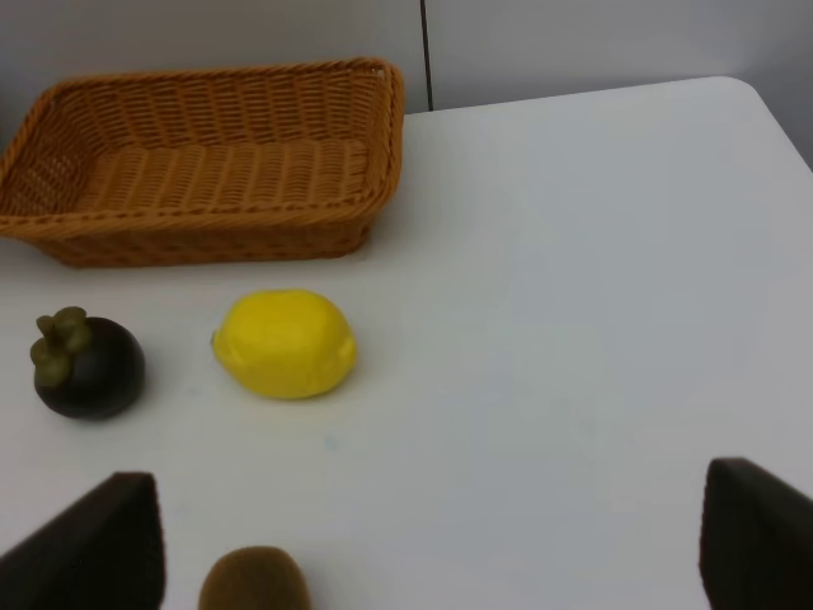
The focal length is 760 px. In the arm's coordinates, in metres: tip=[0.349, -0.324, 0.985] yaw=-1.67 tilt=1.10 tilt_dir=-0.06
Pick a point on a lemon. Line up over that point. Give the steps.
Lemon: at (283, 342)
Where the gripper would land: below the image
Gap right in the image ≈ -0.090 m
Gap up in the image ≈ 0.215 m
Image right, in the arm's axes = (cos(yaw), sin(yaw)) = (cos(-1.67), sin(-1.67)) = (-0.099, -0.995)
Image up, in the arm's axes = (-sin(yaw), cos(yaw)) = (0.995, -0.099)
Move = gap right × image right + gap up × image up = -0.090 × (-0.099, -0.995) + 0.215 × (0.995, -0.099) = (0.223, 0.068) m
Goal = tip + move = (0.349, -0.324) + (0.223, 0.068) = (0.572, -0.256) m
Length of the move = √(0.223² + 0.068²) = 0.233 m
Lined up before moving (within 0.02 m)? 0.233 ≥ 0.02, so no
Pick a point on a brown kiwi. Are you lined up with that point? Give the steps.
Brown kiwi: at (255, 577)
Where the gripper would land: below the image
Gap right in the image ≈ -0.089 m
Gap up in the image ≈ 0.081 m
Image right, in the arm's axes = (cos(yaw), sin(yaw)) = (cos(-1.67), sin(-1.67)) = (-0.099, -0.995)
Image up, in the arm's axes = (-sin(yaw), cos(yaw)) = (0.995, -0.099)
Move = gap right × image right + gap up × image up = -0.089 × (-0.099, -0.995) + 0.081 × (0.995, -0.099) = (0.089, 0.081) m
Goal = tip + move = (0.349, -0.324) + (0.089, 0.081) = (0.438, -0.243) m
Length of the move = √(0.089² + 0.081²) = 0.120 m
Lined up (within 0.02 m)? 0.120 ≥ 0.02, so no
